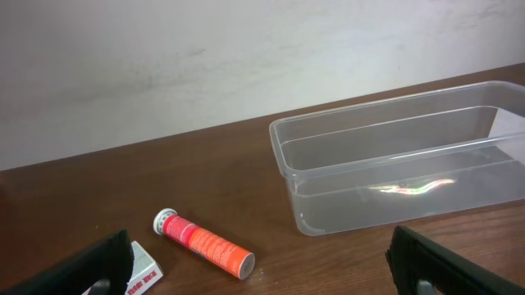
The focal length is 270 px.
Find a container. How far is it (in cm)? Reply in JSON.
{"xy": [387, 161], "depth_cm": 24.6}
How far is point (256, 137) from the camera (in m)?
0.543
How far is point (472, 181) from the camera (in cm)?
27.4
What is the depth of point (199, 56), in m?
0.555
